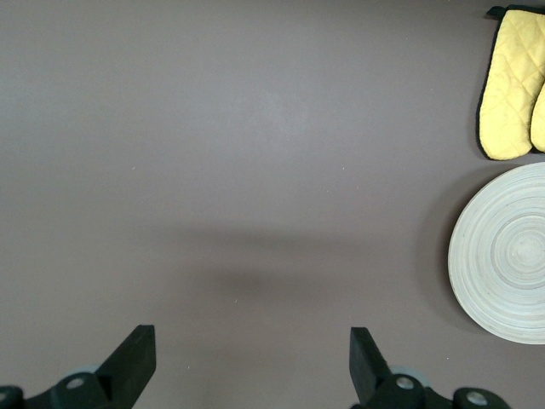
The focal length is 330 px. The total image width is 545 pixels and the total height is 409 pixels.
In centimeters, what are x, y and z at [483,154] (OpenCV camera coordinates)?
(33.9, -8.7, 53.4)

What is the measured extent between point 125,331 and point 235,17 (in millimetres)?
552

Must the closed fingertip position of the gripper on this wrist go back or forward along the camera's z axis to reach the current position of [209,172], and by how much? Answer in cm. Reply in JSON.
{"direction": "forward", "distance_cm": 37.5}

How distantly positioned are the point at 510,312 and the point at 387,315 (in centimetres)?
20.1

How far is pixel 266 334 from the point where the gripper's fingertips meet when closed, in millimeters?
438

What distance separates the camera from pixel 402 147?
53.3 centimetres

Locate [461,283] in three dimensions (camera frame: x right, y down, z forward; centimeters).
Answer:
(30.7, 12.4, 54.0)

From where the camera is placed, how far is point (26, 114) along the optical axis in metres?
0.53

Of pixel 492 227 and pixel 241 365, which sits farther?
pixel 241 365

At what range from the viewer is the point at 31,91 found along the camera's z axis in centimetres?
52.3

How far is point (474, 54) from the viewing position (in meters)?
0.51

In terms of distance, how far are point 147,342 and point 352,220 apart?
44.8cm

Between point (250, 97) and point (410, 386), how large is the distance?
0.49 meters

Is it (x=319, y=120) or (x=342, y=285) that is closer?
(x=319, y=120)

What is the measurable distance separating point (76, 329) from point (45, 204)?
224 mm

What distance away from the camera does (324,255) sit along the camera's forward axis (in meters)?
0.56

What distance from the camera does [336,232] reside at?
551mm

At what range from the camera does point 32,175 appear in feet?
1.77

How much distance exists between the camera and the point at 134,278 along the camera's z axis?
0.56 meters

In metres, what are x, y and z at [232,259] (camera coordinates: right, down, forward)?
(-0.071, 0.087, 0.557)

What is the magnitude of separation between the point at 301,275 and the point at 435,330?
257 mm

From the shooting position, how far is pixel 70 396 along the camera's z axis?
0.317 feet

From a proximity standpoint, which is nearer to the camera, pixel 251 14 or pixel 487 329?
pixel 251 14

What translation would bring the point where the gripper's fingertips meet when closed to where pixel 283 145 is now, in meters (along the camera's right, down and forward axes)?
(0.023, -0.163, 0.369)

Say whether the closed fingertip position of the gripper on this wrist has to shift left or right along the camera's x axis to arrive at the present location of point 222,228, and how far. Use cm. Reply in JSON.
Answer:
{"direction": "left", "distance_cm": 7.7}
